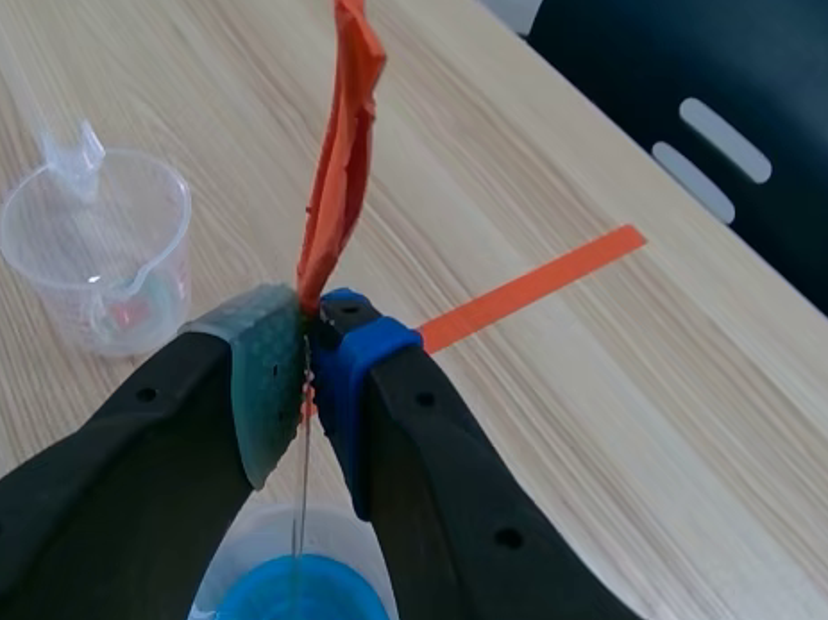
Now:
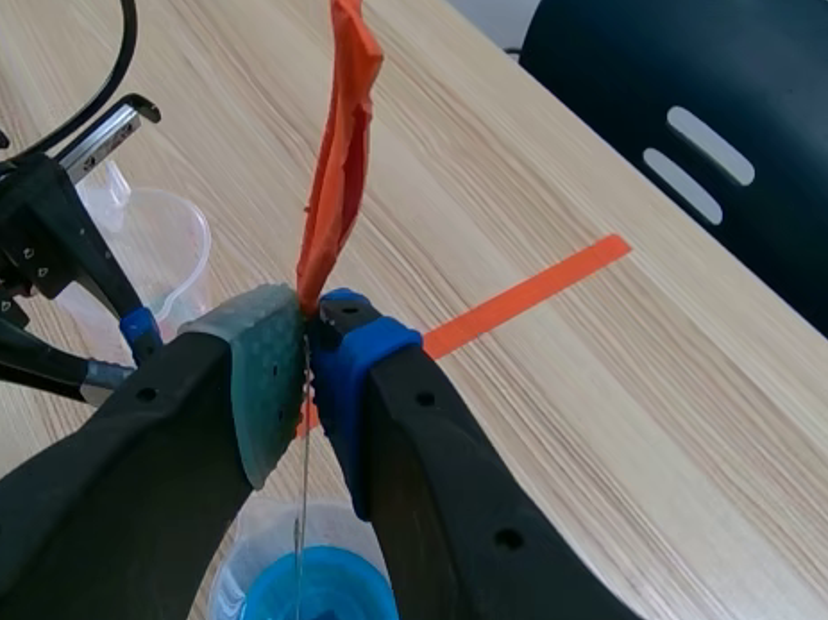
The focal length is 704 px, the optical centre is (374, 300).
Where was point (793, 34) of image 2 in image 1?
[818, 24]
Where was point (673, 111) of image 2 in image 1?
[686, 103]
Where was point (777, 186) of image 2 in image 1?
[794, 185]
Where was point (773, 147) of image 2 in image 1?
[791, 145]
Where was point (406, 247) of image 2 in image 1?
[406, 230]
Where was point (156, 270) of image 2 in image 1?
[131, 244]
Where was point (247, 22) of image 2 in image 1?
out of view
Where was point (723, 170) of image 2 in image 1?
[736, 167]
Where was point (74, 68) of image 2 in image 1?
[53, 30]
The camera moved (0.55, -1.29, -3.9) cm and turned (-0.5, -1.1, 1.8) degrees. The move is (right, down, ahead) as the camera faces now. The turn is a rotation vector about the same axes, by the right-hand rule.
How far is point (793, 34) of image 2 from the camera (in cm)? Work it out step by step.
Match in image 1: (818, 24)
Lens distortion: small
With the camera's turn undone = (818, 24) rotated by (0.5, 1.1, -1.8) degrees = (830, -1)
Shift in x = 830 - 793 = 37 px
Pixels from centre = 830 - 374 = 456 px
Depth = (focal length * move right - pixels from centre * move ahead) / shift = (704 * 0.55 - 456 * (-3.9)) / 37 = (387.2 - (-1778.4)) / 37 = 2165.6 / 37 = 58.5 cm
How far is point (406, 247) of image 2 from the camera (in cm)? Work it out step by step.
Match in image 1: (406, 230)
Lens distortion: small
With the camera's turn undone = (406, 230) rotated by (0.5, 1.1, -1.8) degrees = (417, 223)
Shift in y = 223 - 247 = -24 px
Pixels from centre = 223 - 300 = -77 px
Depth = (focal length * move down - pixels from centre * move ahead) / shift = (704 * (-1.29) - (-77) * (-3.9)) / (-24) = (-908.16 - 300.3) / (-24) = -1208.46 / (-24) = 50.4 cm
